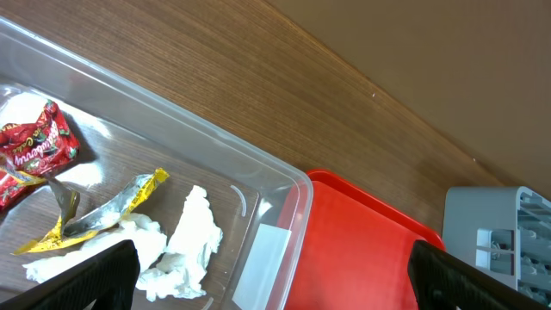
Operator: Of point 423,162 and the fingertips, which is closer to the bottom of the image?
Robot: the fingertips
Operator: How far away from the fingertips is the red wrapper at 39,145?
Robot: 247 millimetres
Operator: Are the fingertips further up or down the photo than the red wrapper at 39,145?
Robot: down
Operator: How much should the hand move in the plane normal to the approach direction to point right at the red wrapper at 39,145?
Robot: left: 200 millimetres, then down: 23 millimetres
